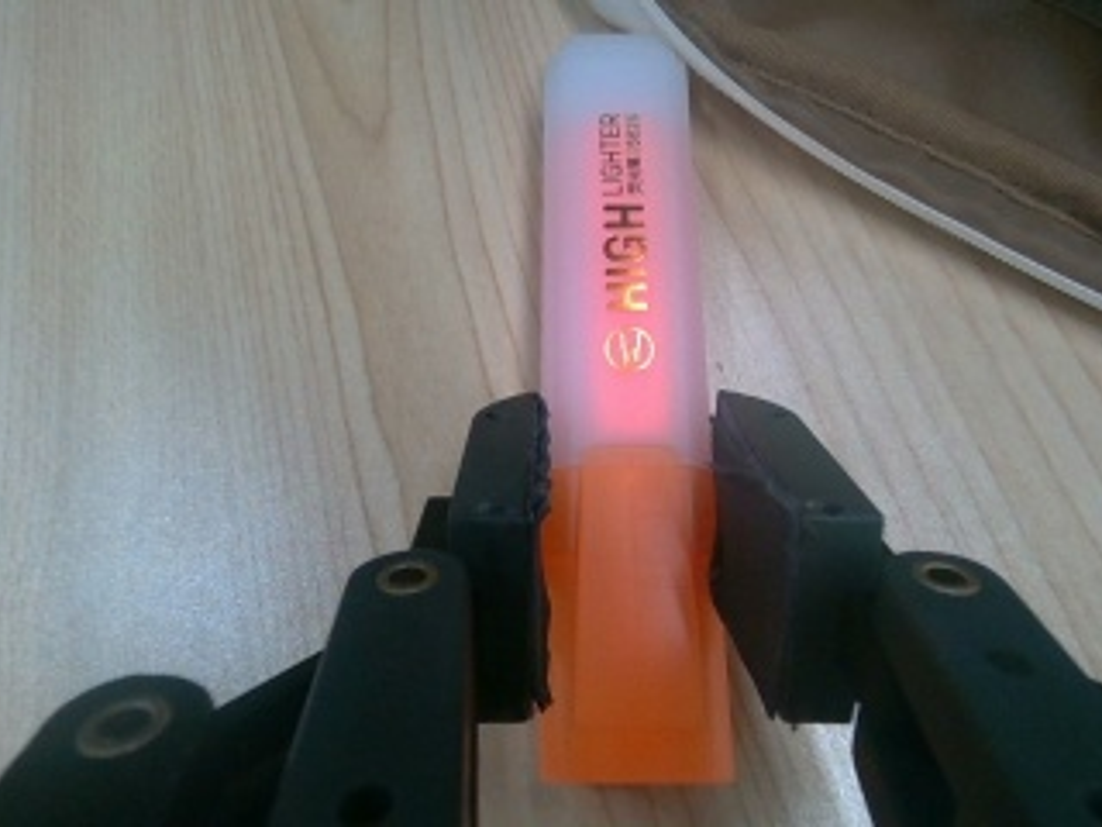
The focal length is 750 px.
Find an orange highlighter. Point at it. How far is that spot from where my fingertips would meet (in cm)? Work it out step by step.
Where the fingertips would meet: at (622, 456), depth ≈ 11.2 cm
Orange highlighter: at (631, 725), depth ≈ 7.5 cm
Ahead = object depth − fingertip depth = 7.5 − 11.2 = -3.7 cm
Right of the fingertips ≈ -0.2 cm
Down from the fingertips ≈ 2.5 cm
Distance = √(ahead² + right² + down²) = √((-3.7)² + (-0.2)² + 2.5²) = 4.5 cm
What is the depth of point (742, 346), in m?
0.12
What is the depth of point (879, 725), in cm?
6.5
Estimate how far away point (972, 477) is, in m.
0.11
